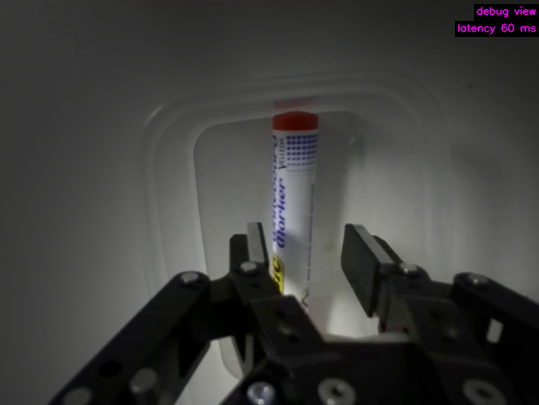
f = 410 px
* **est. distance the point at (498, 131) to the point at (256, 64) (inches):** 4.7
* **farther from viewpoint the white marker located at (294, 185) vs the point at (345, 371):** white marker located at (294, 185)
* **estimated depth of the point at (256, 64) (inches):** 7.5
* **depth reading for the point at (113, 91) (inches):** 7.5
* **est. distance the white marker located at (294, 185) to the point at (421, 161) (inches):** 2.8
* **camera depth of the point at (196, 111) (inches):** 7.7
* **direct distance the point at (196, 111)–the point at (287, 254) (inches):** 3.2
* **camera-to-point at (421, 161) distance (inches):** 8.1
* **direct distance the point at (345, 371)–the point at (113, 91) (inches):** 6.5
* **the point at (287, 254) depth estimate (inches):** 7.2
